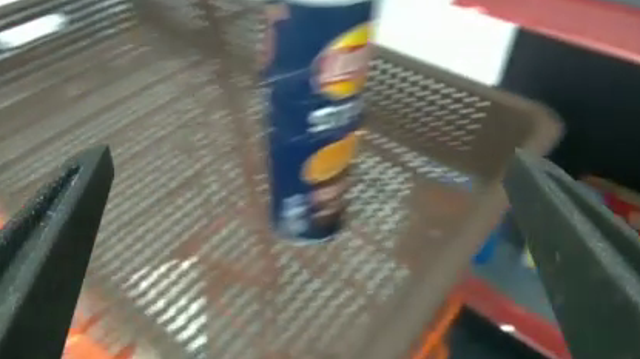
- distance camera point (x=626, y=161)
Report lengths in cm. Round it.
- 74 cm
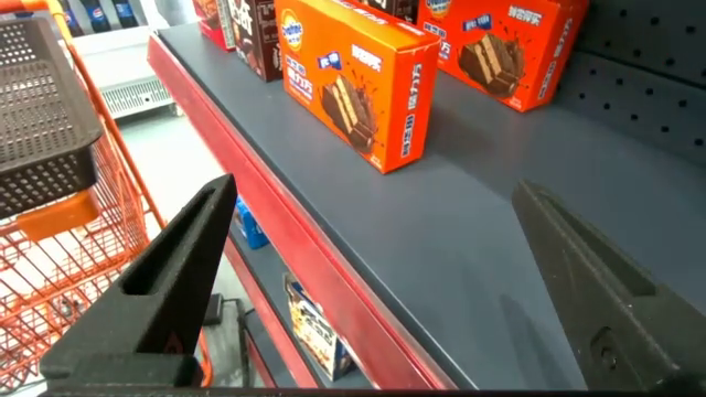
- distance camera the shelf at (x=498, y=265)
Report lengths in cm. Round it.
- 25 cm
